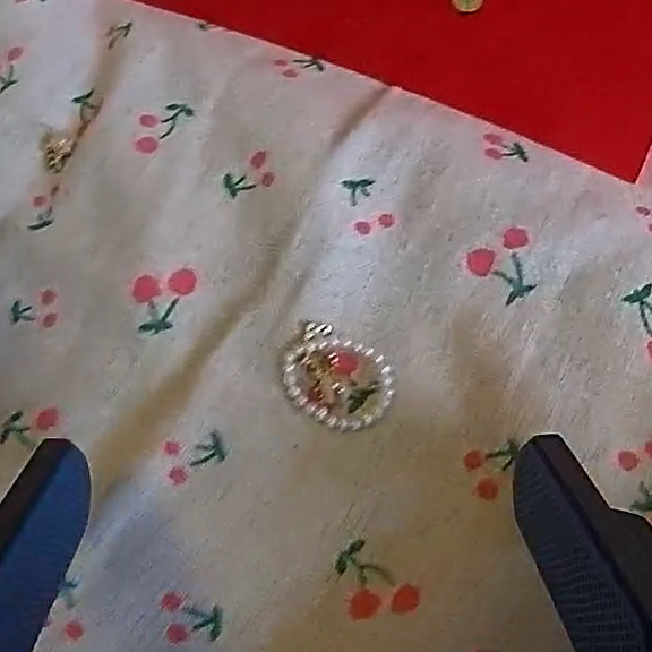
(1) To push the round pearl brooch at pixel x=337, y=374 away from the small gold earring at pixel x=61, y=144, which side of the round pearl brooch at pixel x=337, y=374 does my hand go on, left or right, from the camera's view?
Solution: left
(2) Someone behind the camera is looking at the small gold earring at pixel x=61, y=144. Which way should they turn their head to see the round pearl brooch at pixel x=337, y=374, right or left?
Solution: right
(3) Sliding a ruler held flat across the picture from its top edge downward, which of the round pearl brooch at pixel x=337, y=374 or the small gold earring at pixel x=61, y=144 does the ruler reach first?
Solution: the small gold earring
